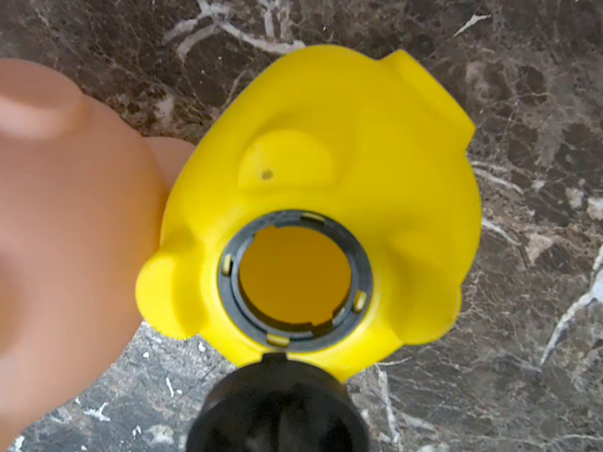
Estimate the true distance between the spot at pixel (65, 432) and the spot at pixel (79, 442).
10 millimetres.
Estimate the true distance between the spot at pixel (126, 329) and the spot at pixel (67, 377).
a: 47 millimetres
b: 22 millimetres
b
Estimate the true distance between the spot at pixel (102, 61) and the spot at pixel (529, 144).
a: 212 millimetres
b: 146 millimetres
a
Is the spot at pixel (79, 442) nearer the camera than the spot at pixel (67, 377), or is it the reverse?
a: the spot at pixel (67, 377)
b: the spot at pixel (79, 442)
a
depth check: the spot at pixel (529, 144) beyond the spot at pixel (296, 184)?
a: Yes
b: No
a
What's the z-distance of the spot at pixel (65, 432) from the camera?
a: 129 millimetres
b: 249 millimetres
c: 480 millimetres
b
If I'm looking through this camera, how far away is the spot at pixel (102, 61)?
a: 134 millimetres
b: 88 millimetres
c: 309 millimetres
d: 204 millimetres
d
